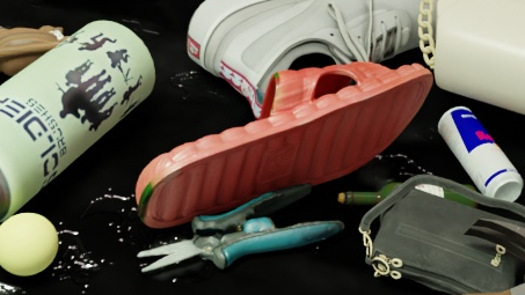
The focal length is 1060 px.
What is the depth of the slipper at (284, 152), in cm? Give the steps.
Opposite edges: (138, 175), (429, 89)
True span across the view: about 22.5 cm
Span in pixels = sqrt((429 - 138)^2 + (175 - 89)^2) = 303 px
Depth = focal length * true span / span in pixels = 1060 * 22.5 / 303 = 78.7 cm
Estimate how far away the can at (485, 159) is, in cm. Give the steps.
Opposite edges: (446, 111), (514, 201)
True span across the view: about 9.1 cm
Span in pixels = sqrt((514 - 446)^2 + (201 - 111)^2) = 113 px
Depth = focal length * true span / span in pixels = 1060 * 9.1 / 113 = 85.4 cm
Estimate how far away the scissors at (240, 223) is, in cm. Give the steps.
Opposite edges: (144, 272), (336, 220)
True span across the view: about 14.0 cm
Span in pixels = sqrt((336 - 144)^2 + (272 - 220)^2) = 199 px
Depth = focal length * true span / span in pixels = 1060 * 14.0 / 199 = 74.6 cm
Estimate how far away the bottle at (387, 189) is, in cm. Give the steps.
Opposite edges: (337, 200), (469, 199)
True span across the view: about 9.9 cm
Span in pixels = sqrt((469 - 337)^2 + (200 - 199)^2) = 132 px
Depth = focal length * true span / span in pixels = 1060 * 9.9 / 132 = 79.5 cm
